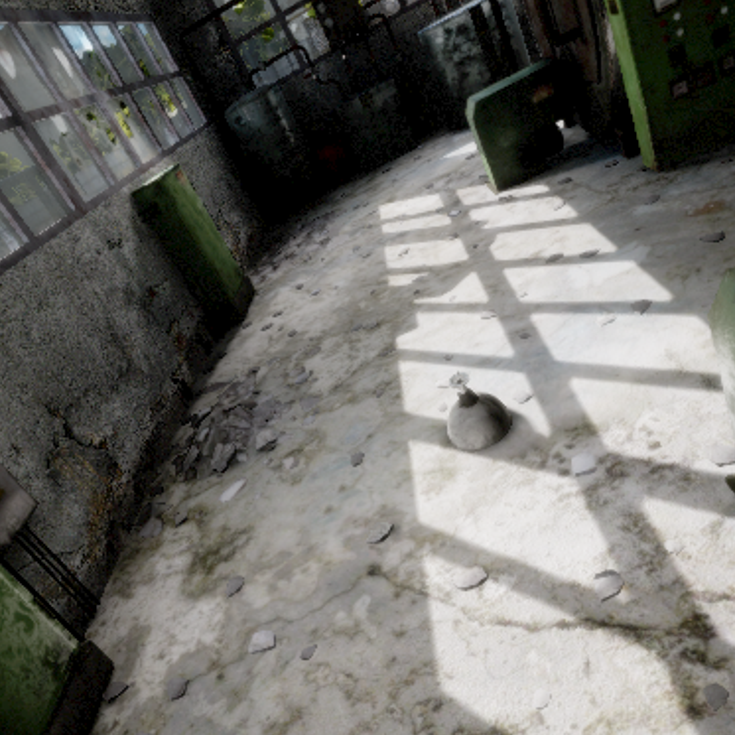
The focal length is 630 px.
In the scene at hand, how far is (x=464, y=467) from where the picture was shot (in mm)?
4746

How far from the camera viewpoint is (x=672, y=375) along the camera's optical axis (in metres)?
4.64

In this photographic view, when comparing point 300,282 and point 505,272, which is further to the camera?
point 300,282

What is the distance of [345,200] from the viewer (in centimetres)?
1419

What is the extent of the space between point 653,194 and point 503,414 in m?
3.93

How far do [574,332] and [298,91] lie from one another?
12.3 meters

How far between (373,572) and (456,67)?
12.4 meters

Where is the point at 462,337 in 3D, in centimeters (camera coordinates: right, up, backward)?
(93, 28, -647)

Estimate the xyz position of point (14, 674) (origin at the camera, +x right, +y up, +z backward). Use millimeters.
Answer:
(-2225, -1941, -3714)

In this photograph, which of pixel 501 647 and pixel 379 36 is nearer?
pixel 501 647

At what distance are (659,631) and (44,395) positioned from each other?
17.2 ft

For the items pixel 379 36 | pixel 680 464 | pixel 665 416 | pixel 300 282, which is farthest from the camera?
pixel 379 36

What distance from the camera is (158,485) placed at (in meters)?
6.61

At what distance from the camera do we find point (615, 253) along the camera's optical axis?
6.56 metres

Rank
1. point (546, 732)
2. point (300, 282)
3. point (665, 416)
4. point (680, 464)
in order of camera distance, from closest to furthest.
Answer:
point (546, 732)
point (680, 464)
point (665, 416)
point (300, 282)

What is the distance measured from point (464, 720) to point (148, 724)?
7.04 feet

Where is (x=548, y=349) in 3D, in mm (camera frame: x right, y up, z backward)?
(1549, 136, -5608)

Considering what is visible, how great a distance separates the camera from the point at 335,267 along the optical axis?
34.1 ft

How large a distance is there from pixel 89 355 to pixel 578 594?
213 inches

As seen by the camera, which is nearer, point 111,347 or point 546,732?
point 546,732

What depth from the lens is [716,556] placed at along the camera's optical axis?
10.9 feet

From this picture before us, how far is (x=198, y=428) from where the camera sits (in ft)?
24.3

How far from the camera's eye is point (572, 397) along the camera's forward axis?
4.92m
